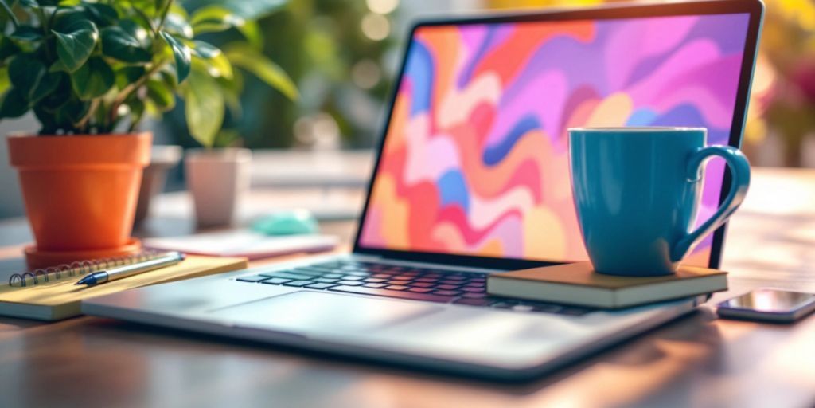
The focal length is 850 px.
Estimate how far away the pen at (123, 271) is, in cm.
74.2
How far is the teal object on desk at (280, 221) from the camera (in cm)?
112.5
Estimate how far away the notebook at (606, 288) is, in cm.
59.3
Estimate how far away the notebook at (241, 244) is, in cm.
100.7
